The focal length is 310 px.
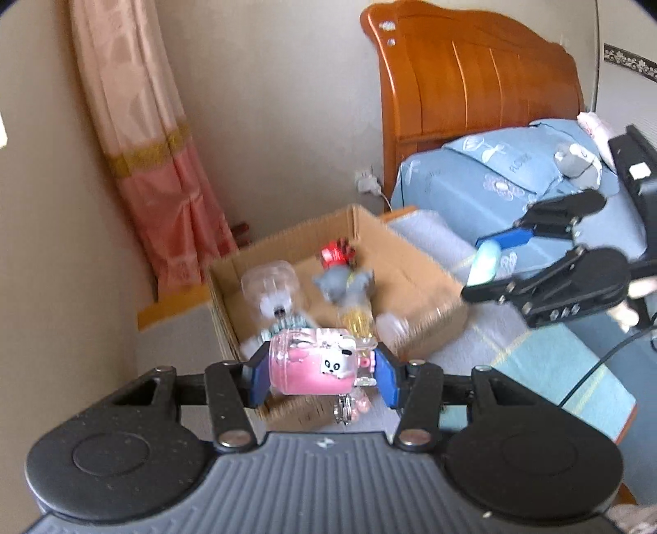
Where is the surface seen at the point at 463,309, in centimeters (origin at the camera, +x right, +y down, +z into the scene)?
(15.0, 3.6, 30.9)

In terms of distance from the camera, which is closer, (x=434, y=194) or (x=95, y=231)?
(x=95, y=231)

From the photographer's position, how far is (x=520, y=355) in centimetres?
32.2

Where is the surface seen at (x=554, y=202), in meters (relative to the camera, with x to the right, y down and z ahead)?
(0.215, -0.069, 0.223)

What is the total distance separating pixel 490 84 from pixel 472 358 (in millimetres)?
1283

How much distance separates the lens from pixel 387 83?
894mm

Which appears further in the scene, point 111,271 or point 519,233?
point 111,271

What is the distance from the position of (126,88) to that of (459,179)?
3.133ft

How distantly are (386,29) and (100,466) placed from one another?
3.940 ft

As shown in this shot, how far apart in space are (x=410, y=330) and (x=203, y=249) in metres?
0.649

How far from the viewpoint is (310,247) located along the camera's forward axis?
0.474 metres

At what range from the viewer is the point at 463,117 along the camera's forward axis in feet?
3.391

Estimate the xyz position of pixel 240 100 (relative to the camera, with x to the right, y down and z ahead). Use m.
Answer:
(-0.283, -0.586, 0.870)

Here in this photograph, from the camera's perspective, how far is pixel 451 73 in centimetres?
92.9

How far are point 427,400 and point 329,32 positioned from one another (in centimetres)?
116.3

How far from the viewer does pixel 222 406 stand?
7.2 centimetres

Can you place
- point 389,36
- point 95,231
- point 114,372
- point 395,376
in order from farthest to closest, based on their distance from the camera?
point 389,36 → point 95,231 → point 114,372 → point 395,376

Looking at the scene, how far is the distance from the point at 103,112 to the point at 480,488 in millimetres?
759

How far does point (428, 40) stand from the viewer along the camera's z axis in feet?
2.786

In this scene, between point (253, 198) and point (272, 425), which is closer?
point (272, 425)

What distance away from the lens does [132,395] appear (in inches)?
2.97

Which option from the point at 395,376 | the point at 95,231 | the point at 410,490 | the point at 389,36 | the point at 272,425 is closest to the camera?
the point at 410,490

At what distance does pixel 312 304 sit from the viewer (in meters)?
0.410
